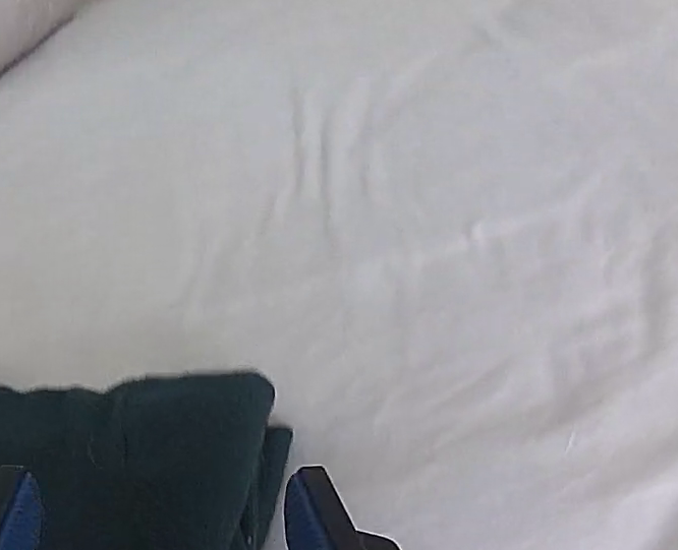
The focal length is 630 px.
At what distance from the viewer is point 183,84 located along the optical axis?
76.0 cm

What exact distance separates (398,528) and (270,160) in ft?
1.199

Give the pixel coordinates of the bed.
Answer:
[535,278]

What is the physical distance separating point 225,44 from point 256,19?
0.088 meters

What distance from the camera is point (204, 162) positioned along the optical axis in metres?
0.576

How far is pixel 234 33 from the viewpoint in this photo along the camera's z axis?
874 mm

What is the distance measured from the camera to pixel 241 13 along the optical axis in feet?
3.107

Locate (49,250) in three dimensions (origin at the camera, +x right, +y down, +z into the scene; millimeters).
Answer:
(-262, -25, 532)

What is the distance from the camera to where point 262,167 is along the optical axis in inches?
21.11

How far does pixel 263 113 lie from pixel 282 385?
1.192 feet

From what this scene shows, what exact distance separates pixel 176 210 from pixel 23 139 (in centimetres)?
42.6

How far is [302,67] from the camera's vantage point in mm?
687

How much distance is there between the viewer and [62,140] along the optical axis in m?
0.740

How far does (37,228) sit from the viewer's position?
57.1 centimetres

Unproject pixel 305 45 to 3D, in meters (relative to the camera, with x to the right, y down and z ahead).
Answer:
(-0.029, -0.283, 0.746)
